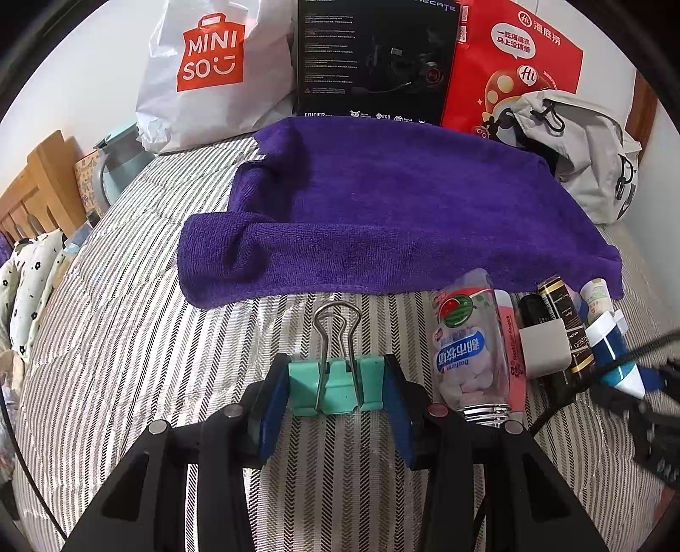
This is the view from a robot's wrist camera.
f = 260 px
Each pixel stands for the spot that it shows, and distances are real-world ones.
pixel (144, 207) to pixel (347, 174) dist = 21.7 centimeters
Euclidean distance pixel (541, 246) to pixel (392, 141) = 19.2 centimeters
nearer the camera, pixel (283, 281) or pixel (392, 141) = pixel (283, 281)
